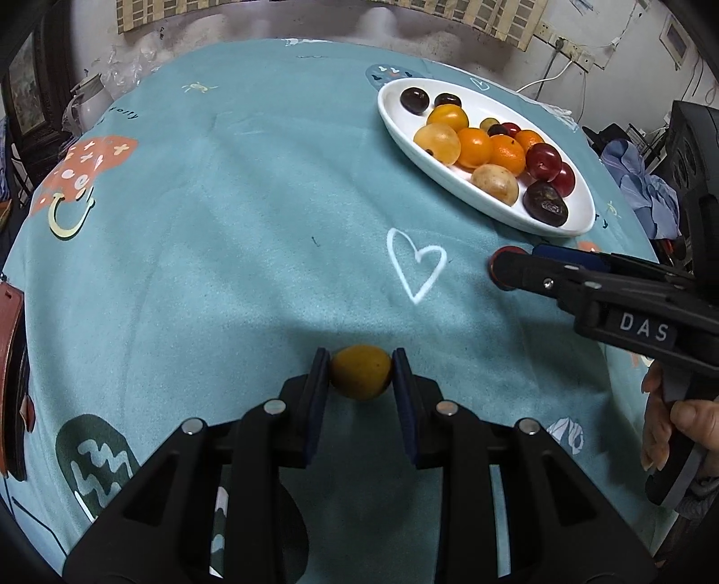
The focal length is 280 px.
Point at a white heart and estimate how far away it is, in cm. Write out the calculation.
Pixel: (393, 232)
Edge pixels: (387, 249), (436, 281)
Apparent size = sqrt((436 - 387)**2 + (281 - 249)**2) = 59 px
Actual size ~ 3.5 cm
Distance from the camera = focal length * actual size / apparent size = 280 * 3.5 / 59 = 16.6 cm
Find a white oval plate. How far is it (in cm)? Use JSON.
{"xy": [472, 106], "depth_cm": 28.2}
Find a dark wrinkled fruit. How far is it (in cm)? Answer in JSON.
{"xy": [543, 201], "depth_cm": 19.2}
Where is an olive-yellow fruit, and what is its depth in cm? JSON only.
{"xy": [360, 369], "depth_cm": 10.7}
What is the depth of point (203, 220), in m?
0.15
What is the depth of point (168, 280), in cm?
13.1
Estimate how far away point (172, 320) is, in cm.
12.2
